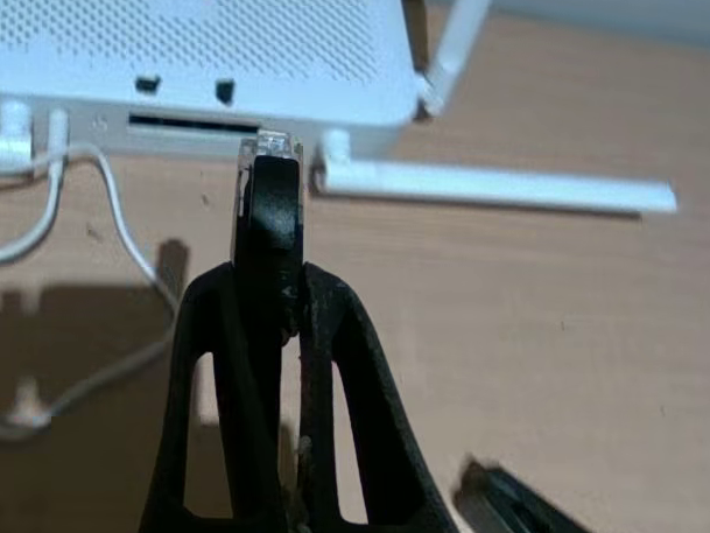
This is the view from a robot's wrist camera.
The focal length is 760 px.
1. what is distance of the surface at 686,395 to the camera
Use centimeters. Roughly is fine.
Its depth is about 36 cm.
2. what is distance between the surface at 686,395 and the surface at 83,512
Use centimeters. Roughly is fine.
It's about 26 cm.
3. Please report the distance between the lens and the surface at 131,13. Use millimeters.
Roughly 308 mm.
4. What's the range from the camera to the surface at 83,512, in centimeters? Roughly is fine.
The camera is 25 cm from the surface at 83,512.
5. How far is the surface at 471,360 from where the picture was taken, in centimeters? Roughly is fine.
About 33 cm.
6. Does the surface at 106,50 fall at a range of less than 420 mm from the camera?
Yes
